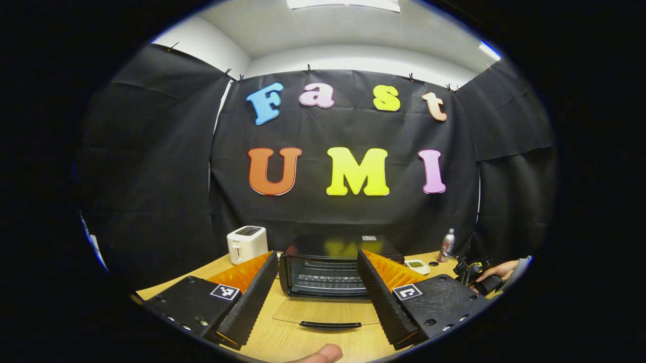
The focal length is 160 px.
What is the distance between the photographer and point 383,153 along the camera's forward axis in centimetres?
78.4

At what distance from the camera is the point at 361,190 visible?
76.8cm

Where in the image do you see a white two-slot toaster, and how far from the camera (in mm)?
(247, 244), 491 mm

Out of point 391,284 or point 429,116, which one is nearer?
point 391,284

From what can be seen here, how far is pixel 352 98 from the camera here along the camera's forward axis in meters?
0.842

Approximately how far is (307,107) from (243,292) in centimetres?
98.0

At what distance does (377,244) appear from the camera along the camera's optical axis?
0.430 m

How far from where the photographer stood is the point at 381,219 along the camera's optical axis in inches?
28.75

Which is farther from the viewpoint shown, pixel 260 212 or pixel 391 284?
pixel 260 212

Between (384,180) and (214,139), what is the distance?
1044 mm

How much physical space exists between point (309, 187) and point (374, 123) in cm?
55.0

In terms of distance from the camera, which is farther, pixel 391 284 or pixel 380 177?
pixel 380 177

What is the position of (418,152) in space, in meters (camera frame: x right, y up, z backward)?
(0.548, 0.209, -0.768)

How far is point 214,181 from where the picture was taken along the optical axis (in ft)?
2.599

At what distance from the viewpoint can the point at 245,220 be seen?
778 mm

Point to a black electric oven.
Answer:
[333, 264]

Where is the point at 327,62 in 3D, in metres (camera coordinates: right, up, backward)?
(0.049, 1.041, -0.874)

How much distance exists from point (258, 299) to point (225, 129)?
105.7cm

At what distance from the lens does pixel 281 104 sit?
2.809 feet
